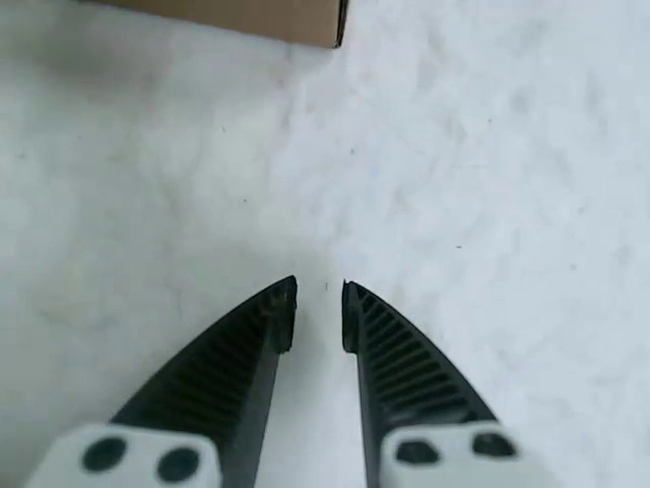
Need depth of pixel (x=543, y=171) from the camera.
Estimated at 167 millimeters.

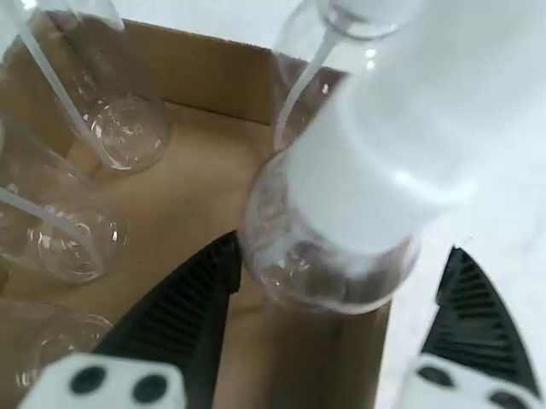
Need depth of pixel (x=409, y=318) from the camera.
Estimated at 169 millimeters.

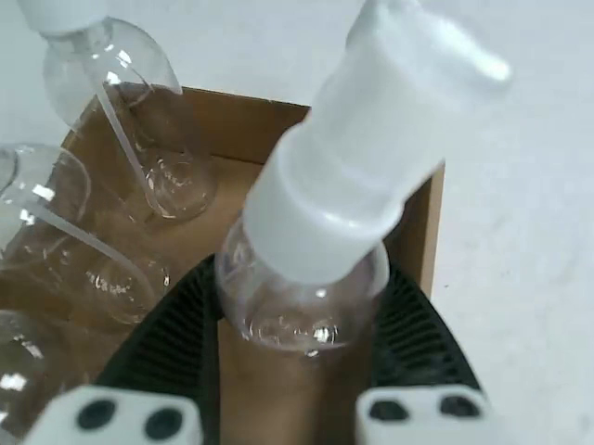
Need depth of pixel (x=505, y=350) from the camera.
Estimated at 190 millimeters.

